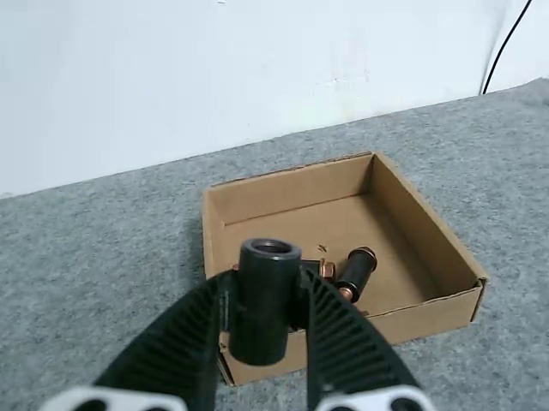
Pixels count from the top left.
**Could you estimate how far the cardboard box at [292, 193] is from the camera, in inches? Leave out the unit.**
13.1

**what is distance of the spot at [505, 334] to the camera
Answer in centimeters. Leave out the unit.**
22.6

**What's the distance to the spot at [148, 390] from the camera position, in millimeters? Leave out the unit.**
75

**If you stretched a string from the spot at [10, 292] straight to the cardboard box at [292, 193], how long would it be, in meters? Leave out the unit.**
0.235

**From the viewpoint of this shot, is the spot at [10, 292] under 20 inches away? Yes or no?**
Yes

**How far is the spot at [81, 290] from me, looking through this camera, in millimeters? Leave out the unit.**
294

